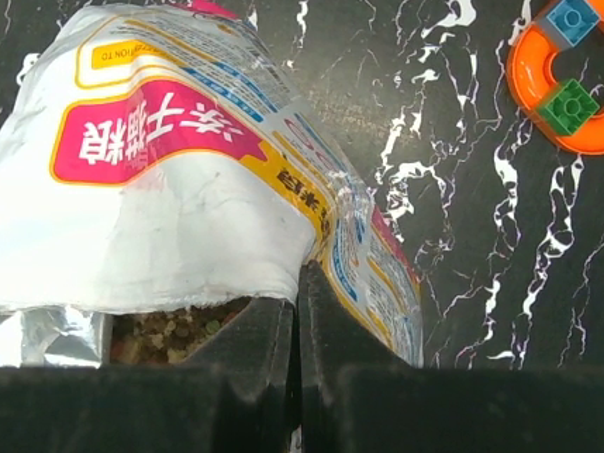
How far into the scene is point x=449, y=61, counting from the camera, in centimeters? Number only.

44.5

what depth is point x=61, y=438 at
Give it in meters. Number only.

0.032

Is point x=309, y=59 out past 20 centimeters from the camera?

yep

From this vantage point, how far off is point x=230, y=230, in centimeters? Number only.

13.7

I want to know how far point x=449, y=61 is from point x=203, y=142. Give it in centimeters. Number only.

34.4

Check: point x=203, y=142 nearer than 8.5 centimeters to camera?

nope

